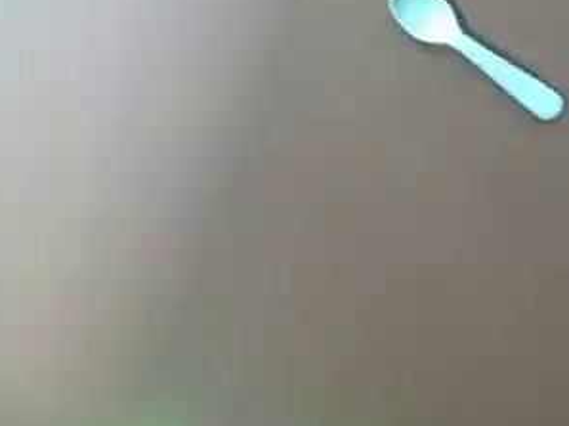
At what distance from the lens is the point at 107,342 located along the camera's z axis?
2.174 ft

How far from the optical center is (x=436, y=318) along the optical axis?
2.066 ft

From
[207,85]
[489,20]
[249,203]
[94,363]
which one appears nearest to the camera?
[489,20]

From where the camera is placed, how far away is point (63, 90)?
557 mm

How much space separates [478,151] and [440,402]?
0.253 m

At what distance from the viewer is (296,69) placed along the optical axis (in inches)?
21.12

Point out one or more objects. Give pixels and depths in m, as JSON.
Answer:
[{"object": "small spoon", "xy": [472, 48], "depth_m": 0.518}]

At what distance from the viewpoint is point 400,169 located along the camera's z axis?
1.860 ft

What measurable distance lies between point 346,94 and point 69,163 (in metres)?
0.216

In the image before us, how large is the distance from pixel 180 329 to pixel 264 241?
11.5 cm

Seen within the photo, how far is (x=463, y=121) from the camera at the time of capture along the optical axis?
21.44 inches

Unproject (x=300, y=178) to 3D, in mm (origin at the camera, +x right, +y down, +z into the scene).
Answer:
(14, -27, 576)

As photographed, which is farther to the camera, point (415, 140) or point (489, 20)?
point (415, 140)

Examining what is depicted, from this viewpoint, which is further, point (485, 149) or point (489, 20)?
point (485, 149)

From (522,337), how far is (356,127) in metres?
0.248

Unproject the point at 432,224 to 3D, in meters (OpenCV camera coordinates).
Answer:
(0.120, 0.009, 0.588)

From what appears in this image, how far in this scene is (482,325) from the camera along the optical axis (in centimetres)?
63.1

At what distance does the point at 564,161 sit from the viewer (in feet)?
1.815
